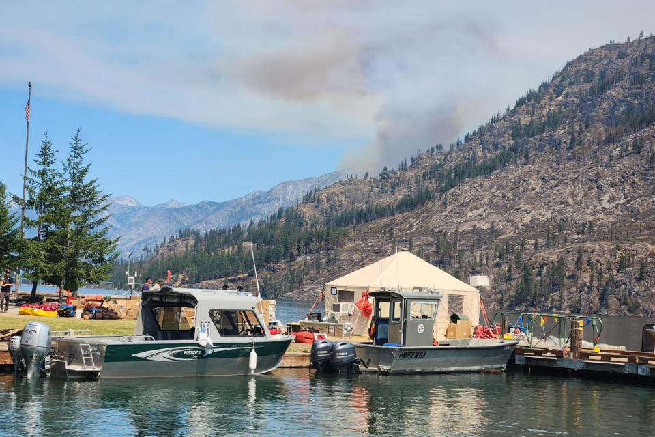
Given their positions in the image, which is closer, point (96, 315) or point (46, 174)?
point (96, 315)

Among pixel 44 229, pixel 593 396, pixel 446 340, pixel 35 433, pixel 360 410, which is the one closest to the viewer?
pixel 35 433

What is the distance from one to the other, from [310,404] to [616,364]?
1752 centimetres

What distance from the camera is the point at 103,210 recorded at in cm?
5703

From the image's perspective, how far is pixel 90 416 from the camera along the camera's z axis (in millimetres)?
20766

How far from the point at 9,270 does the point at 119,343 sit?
2874cm

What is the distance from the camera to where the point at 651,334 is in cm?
3572

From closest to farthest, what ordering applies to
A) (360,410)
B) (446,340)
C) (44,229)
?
(360,410)
(446,340)
(44,229)

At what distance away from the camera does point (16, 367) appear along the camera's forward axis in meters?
26.0

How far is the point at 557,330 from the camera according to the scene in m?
79.5

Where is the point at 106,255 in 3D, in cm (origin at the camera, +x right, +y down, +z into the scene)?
(-1917, 323, 5888)

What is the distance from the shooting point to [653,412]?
1045 inches

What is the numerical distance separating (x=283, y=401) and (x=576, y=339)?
59.3 feet

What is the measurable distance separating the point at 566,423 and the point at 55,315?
102ft

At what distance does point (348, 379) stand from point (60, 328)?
47.7 feet

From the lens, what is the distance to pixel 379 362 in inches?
1284

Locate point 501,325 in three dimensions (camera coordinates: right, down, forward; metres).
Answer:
(10.73, 6.60, 41.88)

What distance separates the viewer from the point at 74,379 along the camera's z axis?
2564 cm

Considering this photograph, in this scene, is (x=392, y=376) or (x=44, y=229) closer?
(x=392, y=376)

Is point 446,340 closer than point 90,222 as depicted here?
Yes

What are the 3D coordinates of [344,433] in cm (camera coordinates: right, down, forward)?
(51, 654, 2067)

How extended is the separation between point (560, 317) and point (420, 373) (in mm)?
10505

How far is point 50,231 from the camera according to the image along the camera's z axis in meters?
54.8
